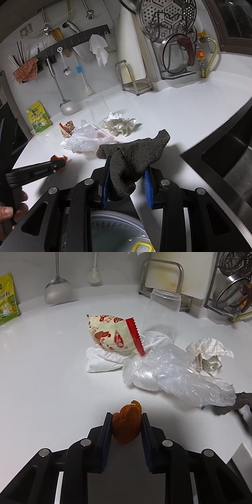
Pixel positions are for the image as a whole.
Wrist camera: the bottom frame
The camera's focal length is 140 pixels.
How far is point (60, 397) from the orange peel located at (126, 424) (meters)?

0.092 meters

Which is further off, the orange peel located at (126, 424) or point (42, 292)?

Point (42, 292)

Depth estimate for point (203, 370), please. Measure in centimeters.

20.1 centimeters

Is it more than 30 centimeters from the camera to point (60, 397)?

No

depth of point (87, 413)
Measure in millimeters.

139 millimeters

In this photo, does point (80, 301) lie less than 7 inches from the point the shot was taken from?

No

